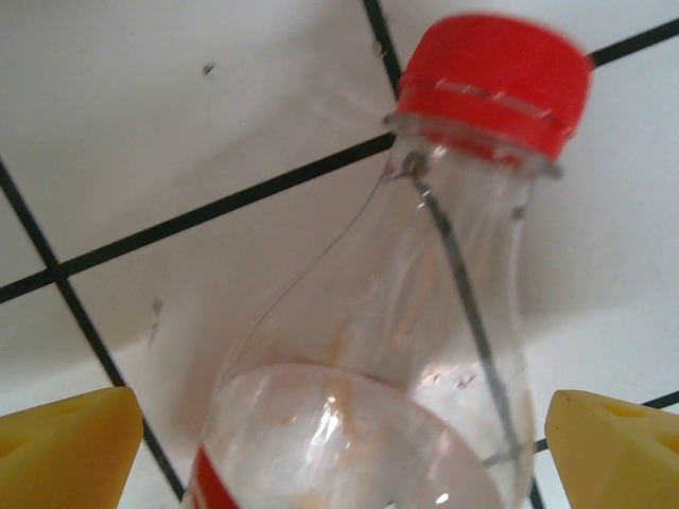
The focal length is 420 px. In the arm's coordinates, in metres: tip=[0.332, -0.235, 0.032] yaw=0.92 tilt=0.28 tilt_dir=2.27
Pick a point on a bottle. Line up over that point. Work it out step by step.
Bottle: pixel (373, 391)
Going straight down, the gripper lands at: (339, 375)
Gap right in the picture ≈ 0.009 m
Gap up in the picture ≈ -0.002 m
Picture right, in the arm's axes = (cos(yaw), sin(yaw)) = (cos(0.92), sin(0.92)) = (0.606, 0.796)
Picture up, in the arm's axes = (-sin(yaw), cos(yaw)) = (-0.796, 0.606)
Move = gap right × picture right + gap up × picture up = 0.009 × (0.606, 0.796) + (-0.002) × (-0.796, 0.606) = (0.007, 0.006) m
Target = tip + move = (0.332, -0.235) + (0.007, 0.006) = (0.339, -0.229) m
Length of the move = √(0.007² + 0.006²) = 0.009 m
Already lined up (within 0.02 m)? 0.009 < 0.02, so yes
